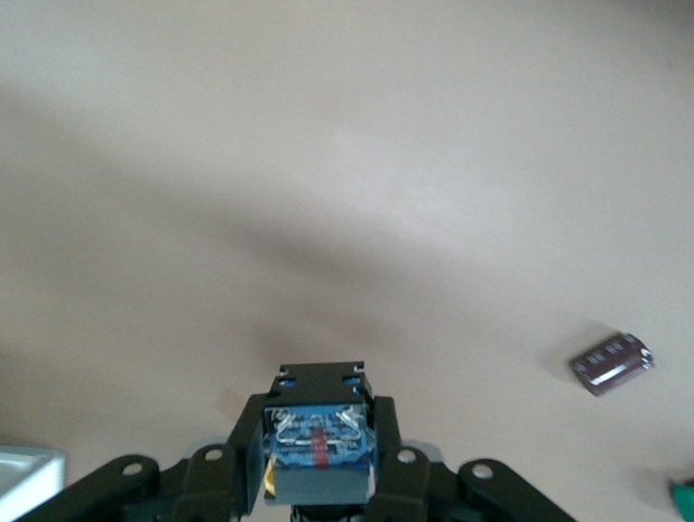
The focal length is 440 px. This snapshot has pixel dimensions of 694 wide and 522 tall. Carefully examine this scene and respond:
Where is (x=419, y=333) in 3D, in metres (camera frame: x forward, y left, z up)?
(0.362, -0.061, -0.061)

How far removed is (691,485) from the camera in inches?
14.25

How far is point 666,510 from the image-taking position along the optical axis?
366mm

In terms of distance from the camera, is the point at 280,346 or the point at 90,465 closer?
the point at 280,346

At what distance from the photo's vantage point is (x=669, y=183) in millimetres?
335

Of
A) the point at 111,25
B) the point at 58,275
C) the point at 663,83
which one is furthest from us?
the point at 58,275

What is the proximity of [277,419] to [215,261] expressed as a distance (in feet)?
0.799

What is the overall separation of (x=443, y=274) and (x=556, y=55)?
190 mm

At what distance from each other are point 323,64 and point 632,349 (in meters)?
0.328

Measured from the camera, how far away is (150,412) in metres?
0.387

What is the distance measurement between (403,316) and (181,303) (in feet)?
0.622

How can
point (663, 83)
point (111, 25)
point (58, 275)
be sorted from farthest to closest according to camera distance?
point (58, 275)
point (111, 25)
point (663, 83)

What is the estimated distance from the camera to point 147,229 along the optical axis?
36.7 cm

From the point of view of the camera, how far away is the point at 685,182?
0.334 m

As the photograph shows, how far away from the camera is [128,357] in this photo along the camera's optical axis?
0.382 metres

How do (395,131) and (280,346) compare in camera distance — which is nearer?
(395,131)

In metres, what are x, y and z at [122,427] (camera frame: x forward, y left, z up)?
(0.391, 0.203, -0.150)

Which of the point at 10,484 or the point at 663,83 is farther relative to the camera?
the point at 10,484

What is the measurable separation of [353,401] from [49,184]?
35.6 cm

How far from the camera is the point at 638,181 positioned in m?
0.336

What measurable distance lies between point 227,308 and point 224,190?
0.099 m

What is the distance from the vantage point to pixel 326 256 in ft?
1.180

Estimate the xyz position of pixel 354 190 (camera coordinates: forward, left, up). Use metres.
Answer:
(0.352, -0.006, 0.057)
